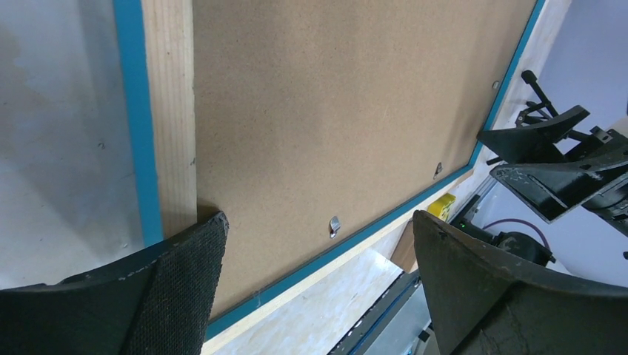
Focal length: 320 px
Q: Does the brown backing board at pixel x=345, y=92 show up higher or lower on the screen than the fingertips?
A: higher
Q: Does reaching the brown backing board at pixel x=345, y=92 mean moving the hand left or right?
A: right
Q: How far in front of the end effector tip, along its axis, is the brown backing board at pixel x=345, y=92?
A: approximately 72 millimetres
